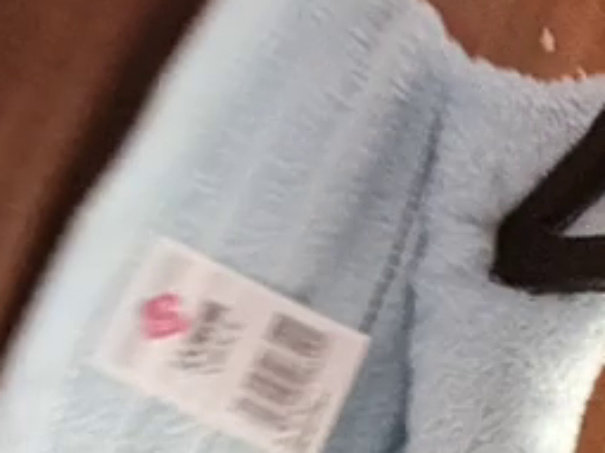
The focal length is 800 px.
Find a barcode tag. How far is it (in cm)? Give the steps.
Location: (202, 337)
Edge pixels: (200, 419), (264, 287)
Size in pixels = sqrt((264 - 200)**2 + (419 - 287)**2) = 147 px
Physical size ~ 3.1 cm
Depth = focal length * physical size / size in pixels = 800 * 3.1 / 147 = 16.9 cm
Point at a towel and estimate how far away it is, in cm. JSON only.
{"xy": [323, 145], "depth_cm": 17.4}
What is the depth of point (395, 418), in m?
0.175
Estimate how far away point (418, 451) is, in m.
0.162
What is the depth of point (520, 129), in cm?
17.7
